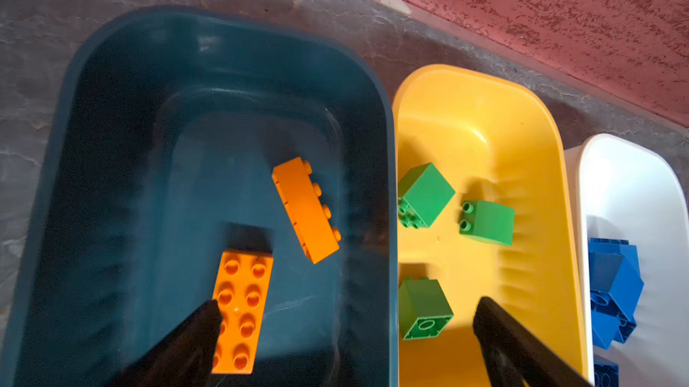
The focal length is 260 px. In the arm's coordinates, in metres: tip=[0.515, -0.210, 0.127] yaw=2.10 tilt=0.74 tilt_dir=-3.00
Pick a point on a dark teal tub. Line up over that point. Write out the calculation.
Dark teal tub: pixel (197, 97)
Where the gripper would land: (298, 269)
Error right in the picture ≈ -0.077 m
Error up in the picture ≈ 0.114 m
Picture right, in the arm's axes = (cos(yaw), sin(yaw)) = (cos(2.10), sin(2.10)) = (-0.505, 0.863)
Picture up, in the arm's axes = (-sin(yaw), cos(yaw)) = (-0.863, -0.505)
Move = error right * picture right + error up * picture up = -0.077 * (-0.505, 0.863) + 0.114 * (-0.863, -0.505) = (-0.059, -0.124) m
Goal = tip + move = (0.515, -0.210) + (-0.059, -0.124) = (0.456, -0.334) m
Length of the move = sqrt((-0.059)^2 + (-0.124)^2) = 0.137 m
Lined up already (within 0.02 m)? 0.137 >= 0.02, so no
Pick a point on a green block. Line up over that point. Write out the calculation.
Green block: pixel (426, 314)
Where the gripper would land: (298, 269)
Error right in the picture ≈ 0.090 m
Error up in the picture ≈ -0.031 m
Picture right, in the arm's axes = (cos(yaw), sin(yaw)) = (cos(2.10), sin(2.10)) = (-0.505, 0.863)
Picture up, in the arm's axes = (-sin(yaw), cos(yaw)) = (-0.863, -0.505)
Move = error right * picture right + error up * picture up = 0.090 * (-0.505, 0.863) + (-0.031) * (-0.863, -0.505) = (-0.019, 0.093) m
Goal = tip + move = (0.515, -0.210) + (-0.019, 0.093) = (0.496, -0.117) m
Length of the move = sqrt((-0.019)^2 + 0.093^2) = 0.095 m
Lined up already (within 0.02 m)? 0.095 >= 0.02, so no
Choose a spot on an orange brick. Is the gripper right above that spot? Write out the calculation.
Orange brick: pixel (243, 275)
Where the gripper would land: (298, 269)
Error right in the picture ≈ -0.038 m
Error up in the picture ≈ 0.001 m
Picture right, in the arm's axes = (cos(yaw), sin(yaw)) = (cos(2.10), sin(2.10)) = (-0.505, 0.863)
Picture up, in the arm's axes = (-sin(yaw), cos(yaw)) = (-0.863, -0.505)
Move = error right * picture right + error up * picture up = -0.038 * (-0.505, 0.863) + 0.001 * (-0.863, -0.505) = (0.018, -0.033) m
Goal = tip + move = (0.515, -0.210) + (0.018, -0.033) = (0.533, -0.243) m
Length of the move = sqrt(0.018^2 + (-0.033)^2) = 0.038 m
Lined up (within 0.02 m)? 0.038 >= 0.02, so no
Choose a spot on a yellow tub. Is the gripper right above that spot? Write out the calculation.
Yellow tub: pixel (474, 124)
Where the gripper would land: (298, 269)
Error right in the picture ≈ 0.168 m
Error up in the picture ≈ 0.121 m
Picture right, in the arm's axes = (cos(yaw), sin(yaw)) = (cos(2.10), sin(2.10)) = (-0.505, 0.863)
Picture up, in the arm's axes = (-sin(yaw), cos(yaw)) = (-0.863, -0.505)
Move = error right * picture right + error up * picture up = 0.168 * (-0.505, 0.863) + 0.121 * (-0.863, -0.505) = (-0.189, 0.084) m
Goal = tip + move = (0.515, -0.210) + (-0.189, 0.084) = (0.326, -0.126) m
Length of the move = sqrt((-0.189)^2 + 0.084^2) = 0.207 m
Lined up (within 0.02 m)? 0.207 >= 0.02, so no
